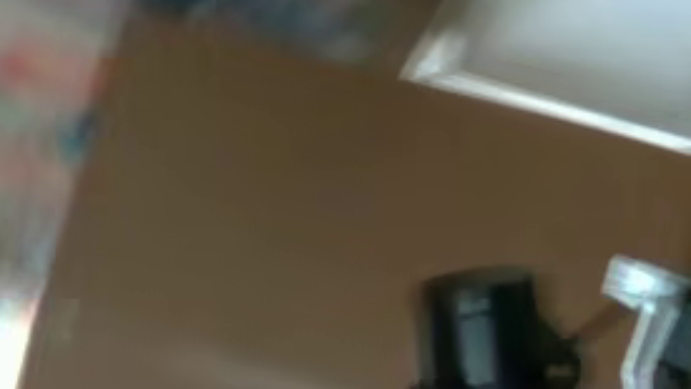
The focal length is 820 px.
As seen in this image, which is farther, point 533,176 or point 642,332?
point 533,176

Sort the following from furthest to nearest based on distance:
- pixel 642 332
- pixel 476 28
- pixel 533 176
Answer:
1. pixel 533 176
2. pixel 476 28
3. pixel 642 332

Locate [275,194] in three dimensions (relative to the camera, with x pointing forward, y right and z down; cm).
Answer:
(98.4, -8.3, 0.0)

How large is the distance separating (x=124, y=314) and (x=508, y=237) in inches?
18.56

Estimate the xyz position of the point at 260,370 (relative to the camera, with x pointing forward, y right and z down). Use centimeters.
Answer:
(97.9, -10.1, 21.0)

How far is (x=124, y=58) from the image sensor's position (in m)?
0.994

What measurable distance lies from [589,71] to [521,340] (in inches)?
17.81

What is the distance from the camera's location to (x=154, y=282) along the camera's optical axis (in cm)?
98.4

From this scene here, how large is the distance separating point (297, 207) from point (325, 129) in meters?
0.099

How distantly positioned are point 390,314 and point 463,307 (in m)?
0.570

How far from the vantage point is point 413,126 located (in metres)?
0.988

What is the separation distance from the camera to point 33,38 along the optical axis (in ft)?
7.195

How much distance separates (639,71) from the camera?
0.742m

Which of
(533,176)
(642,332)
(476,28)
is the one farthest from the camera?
(533,176)

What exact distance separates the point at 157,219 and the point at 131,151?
0.286 feet

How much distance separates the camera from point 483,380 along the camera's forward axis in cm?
41.7

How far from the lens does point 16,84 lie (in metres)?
2.365

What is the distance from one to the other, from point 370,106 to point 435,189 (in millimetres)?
128

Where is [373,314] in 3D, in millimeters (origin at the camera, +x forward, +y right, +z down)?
(980, 34, 144)

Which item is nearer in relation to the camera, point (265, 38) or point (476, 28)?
point (476, 28)

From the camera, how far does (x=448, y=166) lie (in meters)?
0.986

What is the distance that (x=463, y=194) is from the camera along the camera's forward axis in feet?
3.230
